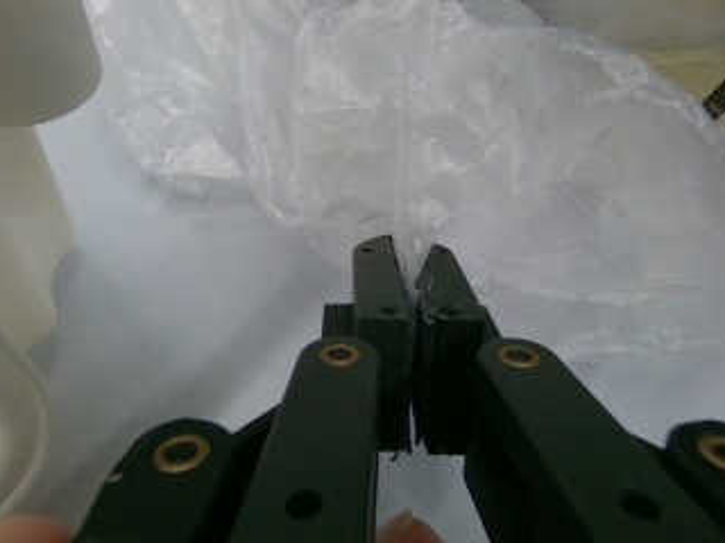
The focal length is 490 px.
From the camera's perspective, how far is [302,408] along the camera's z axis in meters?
0.062

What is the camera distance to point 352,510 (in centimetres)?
4.9

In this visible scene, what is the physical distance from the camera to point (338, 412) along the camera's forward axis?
0.062 m

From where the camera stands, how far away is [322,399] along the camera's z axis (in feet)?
0.208

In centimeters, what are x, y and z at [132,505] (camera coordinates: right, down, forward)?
(-2.4, 2.4, 4.9)

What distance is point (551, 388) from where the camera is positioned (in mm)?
68

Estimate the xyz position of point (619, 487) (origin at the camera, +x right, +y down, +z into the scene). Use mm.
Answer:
(27, 23, 52)

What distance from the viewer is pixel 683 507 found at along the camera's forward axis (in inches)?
1.95

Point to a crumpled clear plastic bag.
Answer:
(501, 170)

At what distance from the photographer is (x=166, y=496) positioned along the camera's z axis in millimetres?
51

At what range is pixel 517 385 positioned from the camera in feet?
0.224
